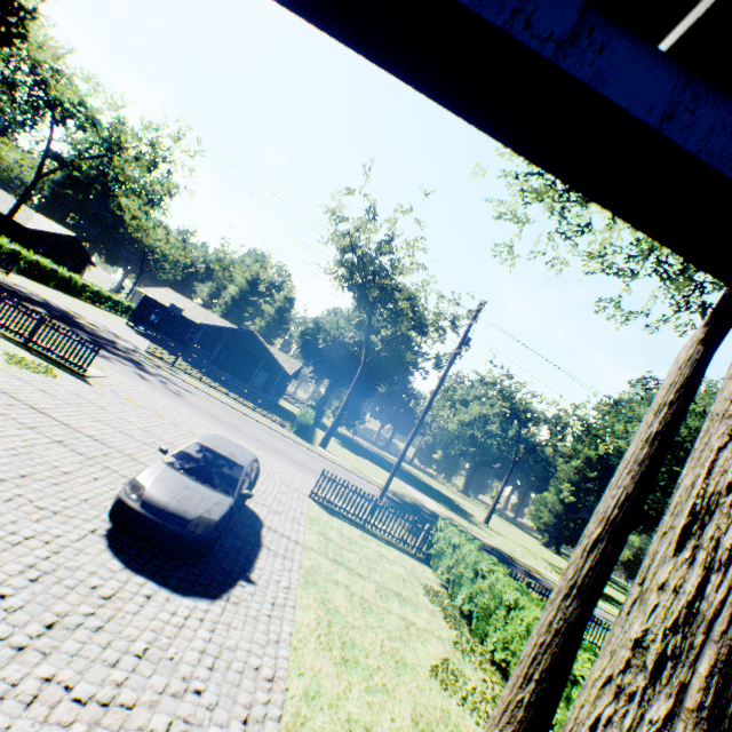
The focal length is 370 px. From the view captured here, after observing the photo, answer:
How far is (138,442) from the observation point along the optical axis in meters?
10.9

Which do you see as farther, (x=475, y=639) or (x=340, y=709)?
(x=475, y=639)

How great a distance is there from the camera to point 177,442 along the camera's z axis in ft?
41.9

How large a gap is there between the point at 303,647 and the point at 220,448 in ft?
14.2

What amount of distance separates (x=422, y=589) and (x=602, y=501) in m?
7.51

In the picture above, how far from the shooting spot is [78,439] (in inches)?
351

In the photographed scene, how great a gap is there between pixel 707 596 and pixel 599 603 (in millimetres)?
39552

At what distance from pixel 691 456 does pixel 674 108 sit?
2.35 m

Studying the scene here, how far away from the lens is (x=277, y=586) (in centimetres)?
743

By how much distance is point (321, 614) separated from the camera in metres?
7.30

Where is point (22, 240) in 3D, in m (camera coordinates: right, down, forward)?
(-38.77, -14.13, 41.28)

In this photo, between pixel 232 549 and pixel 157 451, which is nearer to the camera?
pixel 232 549

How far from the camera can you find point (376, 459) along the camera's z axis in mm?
53406

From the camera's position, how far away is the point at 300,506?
13219mm

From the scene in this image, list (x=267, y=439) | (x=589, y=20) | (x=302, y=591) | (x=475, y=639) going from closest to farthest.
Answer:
(x=589, y=20)
(x=302, y=591)
(x=475, y=639)
(x=267, y=439)

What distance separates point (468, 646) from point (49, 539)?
9.62 m

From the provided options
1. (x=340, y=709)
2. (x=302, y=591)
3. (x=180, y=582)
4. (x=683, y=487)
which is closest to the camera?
(x=683, y=487)

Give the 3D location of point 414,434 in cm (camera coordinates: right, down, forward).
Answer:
(239, 334, 1798)

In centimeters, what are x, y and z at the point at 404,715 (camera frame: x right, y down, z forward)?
(61, 556, 582)

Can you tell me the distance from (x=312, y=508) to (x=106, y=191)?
35.8m

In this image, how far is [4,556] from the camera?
15.4 feet

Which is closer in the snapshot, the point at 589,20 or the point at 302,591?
the point at 589,20

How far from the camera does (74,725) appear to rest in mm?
3391
